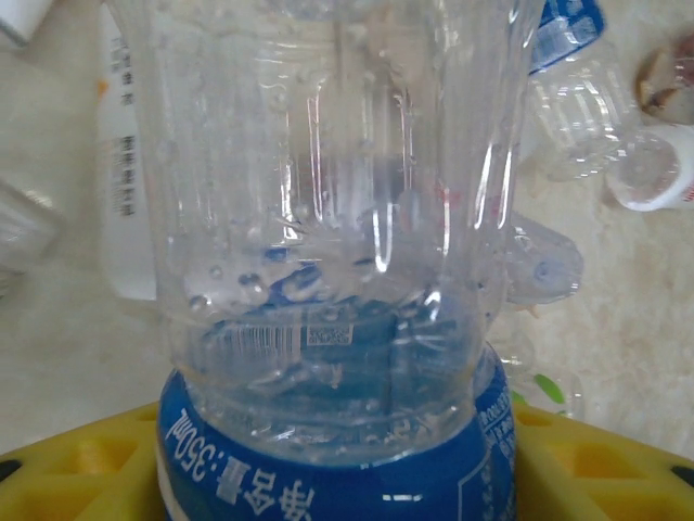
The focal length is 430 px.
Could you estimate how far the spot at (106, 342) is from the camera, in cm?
19.4 cm
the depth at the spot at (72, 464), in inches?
2.8 in
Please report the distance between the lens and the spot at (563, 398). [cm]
27.2 cm
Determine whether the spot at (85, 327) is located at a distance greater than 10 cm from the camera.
Yep
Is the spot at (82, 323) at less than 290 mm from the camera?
Yep
